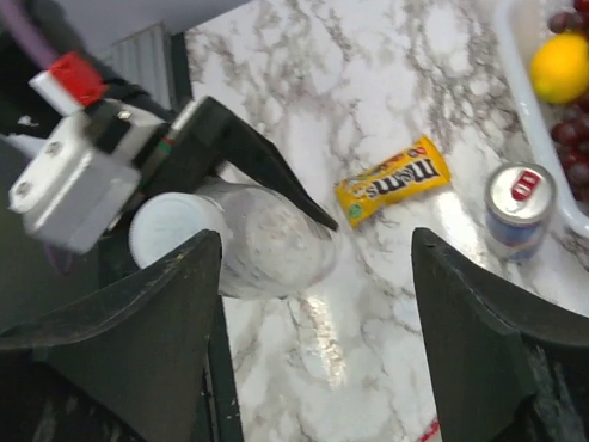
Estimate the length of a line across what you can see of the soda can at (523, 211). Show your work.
Physical size ≈ 4.7 cm
Edge pixels: (485, 211), (552, 211)
Size in pixels = 552 − 485 = 67 px
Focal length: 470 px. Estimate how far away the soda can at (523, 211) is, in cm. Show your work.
Distance from the camera = focal length × physical size / size in pixels = 470 × 4.7 / 67 = 33.0 cm
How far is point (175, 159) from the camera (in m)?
0.235
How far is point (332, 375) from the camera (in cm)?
46.9
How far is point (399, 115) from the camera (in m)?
0.562
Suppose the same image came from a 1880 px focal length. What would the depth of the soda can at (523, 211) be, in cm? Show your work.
Distance from the camera = focal length × physical size / size in pixels = 1880 × 4.7 / 67 = 131.9 cm
